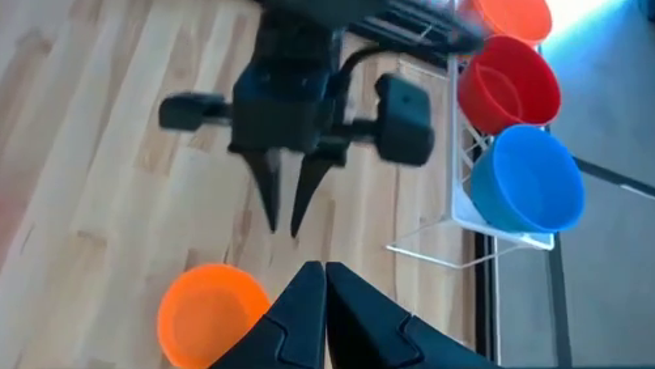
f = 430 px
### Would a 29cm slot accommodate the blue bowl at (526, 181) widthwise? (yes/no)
yes

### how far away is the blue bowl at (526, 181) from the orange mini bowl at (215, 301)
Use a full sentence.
Taking depth into account, the orange mini bowl at (215, 301) and the blue bowl at (526, 181) are 38.4cm apart.

